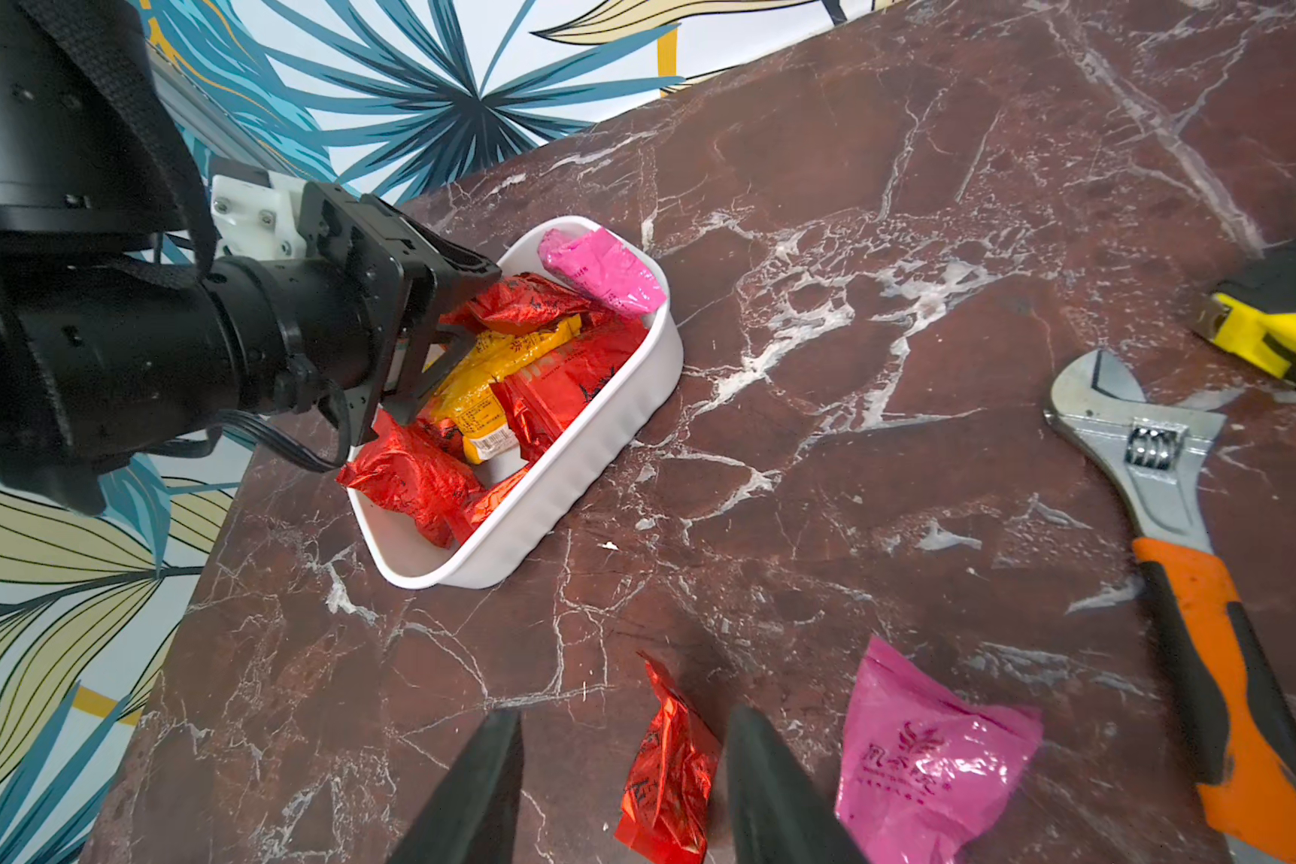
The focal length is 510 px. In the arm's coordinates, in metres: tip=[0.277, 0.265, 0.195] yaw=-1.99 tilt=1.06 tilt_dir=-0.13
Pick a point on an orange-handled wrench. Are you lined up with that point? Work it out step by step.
Orange-handled wrench: at (1160, 500)
Where the gripper would land if it went straight down: (794, 751)
Gap right in the picture ~ 0.160 m
Gap up in the picture ~ 0.085 m
Picture right, in the arm's axes = (cos(yaw), sin(yaw)) = (cos(-1.99), sin(-1.99)) = (-0.407, -0.913)
Picture up, in the arm's axes = (-sin(yaw), cos(yaw)) = (0.913, -0.407)
Move = gap right * picture right + gap up * picture up = 0.160 * (-0.407, -0.913) + 0.085 * (0.913, -0.407) = (0.012, -0.181) m
Target = tip + move = (0.277, 0.265) + (0.012, -0.181) = (0.289, 0.084) m
Distance to move = sqrt(0.012**2 + (-0.181)**2) = 0.181 m
Lined up (within 0.02 m)? 0.181 >= 0.02, so no
